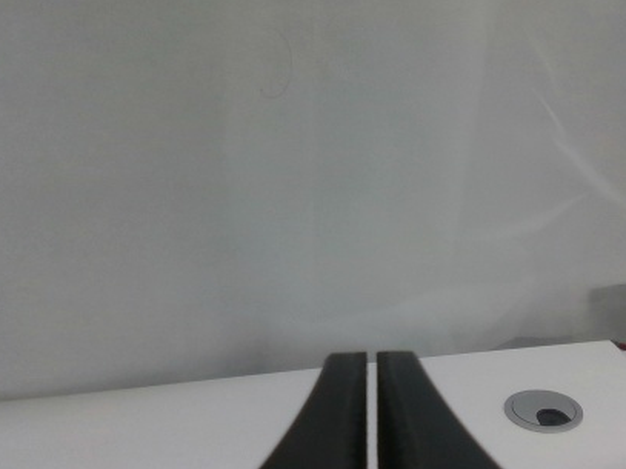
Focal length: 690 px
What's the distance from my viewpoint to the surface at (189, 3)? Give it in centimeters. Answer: 52.4 centimeters
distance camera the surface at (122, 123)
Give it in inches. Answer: 21.3 inches
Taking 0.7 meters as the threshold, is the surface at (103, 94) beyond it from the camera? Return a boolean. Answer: False
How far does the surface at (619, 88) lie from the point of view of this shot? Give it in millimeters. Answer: 622 millimeters
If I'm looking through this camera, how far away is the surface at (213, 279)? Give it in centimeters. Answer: 59.2 centimeters
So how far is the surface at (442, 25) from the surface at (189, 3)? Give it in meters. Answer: 0.204 meters
